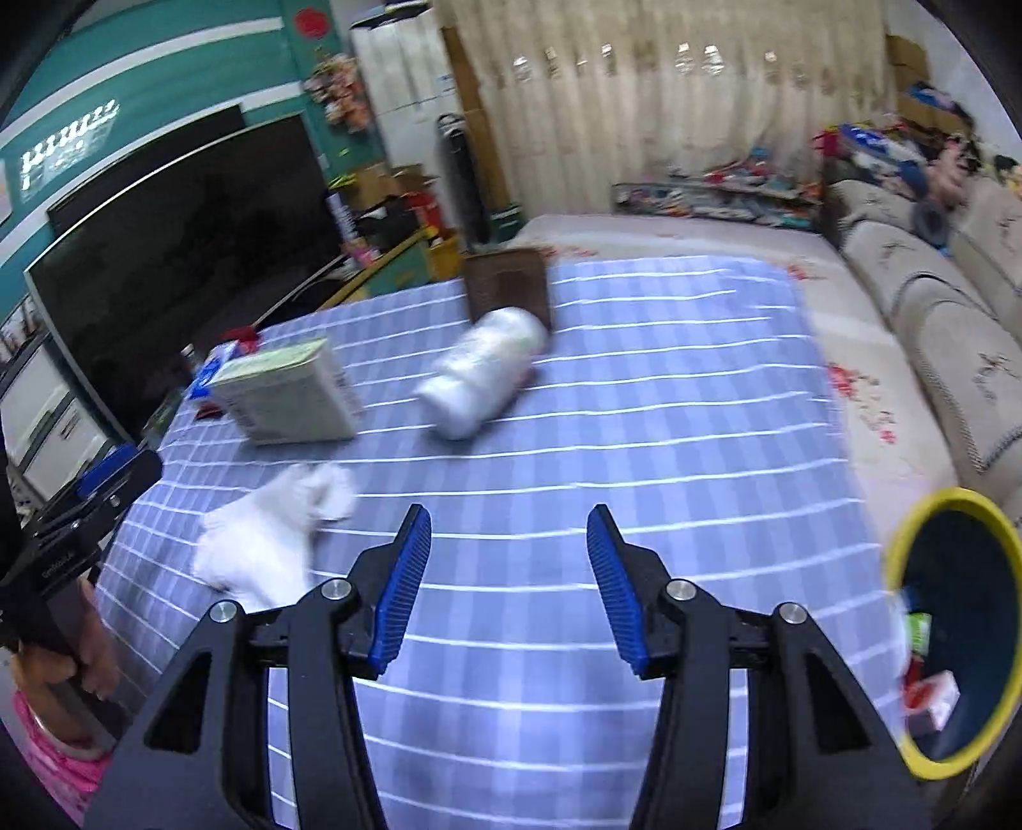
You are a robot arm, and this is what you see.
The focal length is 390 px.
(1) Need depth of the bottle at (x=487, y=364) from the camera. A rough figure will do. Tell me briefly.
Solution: 0.23 m, roughly.
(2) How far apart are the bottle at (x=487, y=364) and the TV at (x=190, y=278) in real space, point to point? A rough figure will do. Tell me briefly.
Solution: ~1.55 m
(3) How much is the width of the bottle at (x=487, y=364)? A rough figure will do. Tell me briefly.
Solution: Approximately 0.05 m.
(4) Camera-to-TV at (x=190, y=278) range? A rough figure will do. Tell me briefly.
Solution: Looks like 1.06 m.
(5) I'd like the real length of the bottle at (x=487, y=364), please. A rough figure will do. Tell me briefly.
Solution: Somewhere around 0.09 m.
